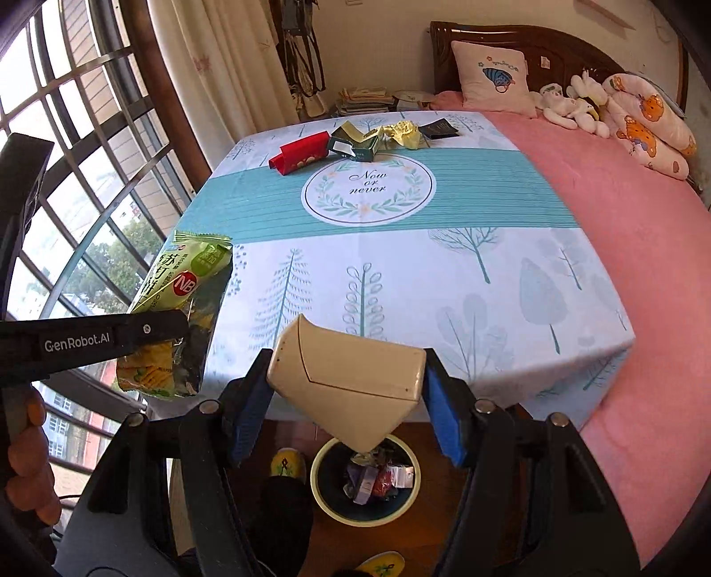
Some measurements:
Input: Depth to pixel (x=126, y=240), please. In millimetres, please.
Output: 589 millimetres
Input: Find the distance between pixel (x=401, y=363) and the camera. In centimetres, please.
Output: 10.0 centimetres
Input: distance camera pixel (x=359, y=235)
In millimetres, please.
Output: 339 millimetres
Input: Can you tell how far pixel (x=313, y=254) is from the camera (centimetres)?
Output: 33.0 centimetres
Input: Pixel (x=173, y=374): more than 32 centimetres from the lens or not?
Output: no
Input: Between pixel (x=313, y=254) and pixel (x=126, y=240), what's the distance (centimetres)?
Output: 65.7 centimetres
